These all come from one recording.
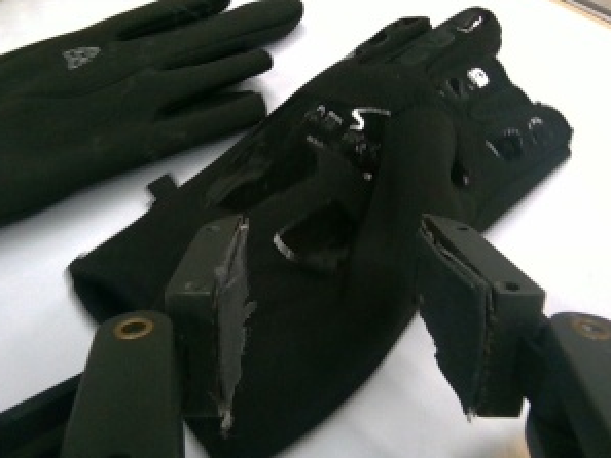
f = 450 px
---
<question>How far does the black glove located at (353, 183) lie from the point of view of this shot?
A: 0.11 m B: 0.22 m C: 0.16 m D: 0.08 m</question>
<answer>C</answer>
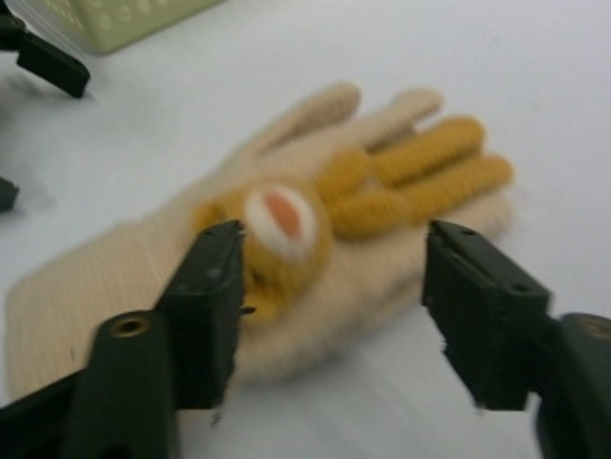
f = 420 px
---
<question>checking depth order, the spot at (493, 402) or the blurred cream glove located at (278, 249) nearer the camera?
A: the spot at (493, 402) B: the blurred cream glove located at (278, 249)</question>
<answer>A</answer>
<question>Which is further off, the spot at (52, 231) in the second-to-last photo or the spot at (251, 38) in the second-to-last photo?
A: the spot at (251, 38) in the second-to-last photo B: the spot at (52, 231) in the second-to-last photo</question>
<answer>A</answer>
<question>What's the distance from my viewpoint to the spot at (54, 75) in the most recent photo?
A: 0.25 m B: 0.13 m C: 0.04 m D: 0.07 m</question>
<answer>A</answer>
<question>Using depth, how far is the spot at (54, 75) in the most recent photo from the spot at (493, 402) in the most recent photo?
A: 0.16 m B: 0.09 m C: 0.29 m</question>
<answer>C</answer>
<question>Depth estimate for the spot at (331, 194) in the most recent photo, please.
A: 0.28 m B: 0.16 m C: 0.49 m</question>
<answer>B</answer>
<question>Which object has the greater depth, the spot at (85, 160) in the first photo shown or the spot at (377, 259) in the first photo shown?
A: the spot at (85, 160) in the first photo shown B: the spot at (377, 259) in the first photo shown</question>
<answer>A</answer>
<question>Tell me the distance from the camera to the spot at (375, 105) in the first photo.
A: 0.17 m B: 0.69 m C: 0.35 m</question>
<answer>A</answer>
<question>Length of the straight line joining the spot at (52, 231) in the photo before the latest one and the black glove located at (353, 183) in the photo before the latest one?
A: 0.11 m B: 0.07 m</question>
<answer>A</answer>
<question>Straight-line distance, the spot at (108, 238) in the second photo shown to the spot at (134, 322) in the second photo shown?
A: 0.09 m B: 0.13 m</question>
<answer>B</answer>
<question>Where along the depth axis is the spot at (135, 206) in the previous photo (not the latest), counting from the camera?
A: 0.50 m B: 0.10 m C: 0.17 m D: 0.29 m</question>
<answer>C</answer>
